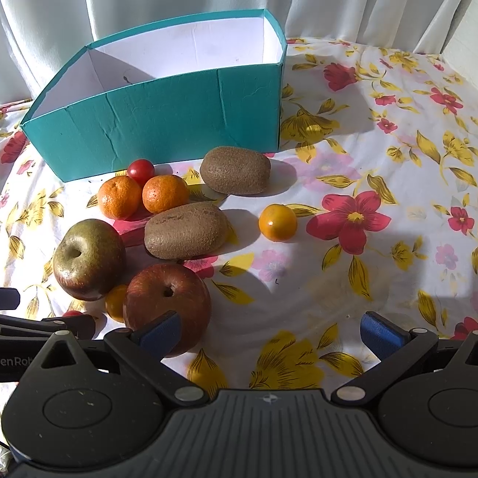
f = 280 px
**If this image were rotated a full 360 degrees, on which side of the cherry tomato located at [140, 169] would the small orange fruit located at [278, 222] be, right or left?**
right

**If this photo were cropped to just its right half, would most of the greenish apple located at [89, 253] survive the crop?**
no

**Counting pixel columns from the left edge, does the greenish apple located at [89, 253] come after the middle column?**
no

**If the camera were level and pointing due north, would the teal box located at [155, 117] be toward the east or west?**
west

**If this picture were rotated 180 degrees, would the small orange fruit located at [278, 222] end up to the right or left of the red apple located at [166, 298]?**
left

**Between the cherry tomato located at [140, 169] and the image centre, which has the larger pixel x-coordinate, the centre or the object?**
the centre

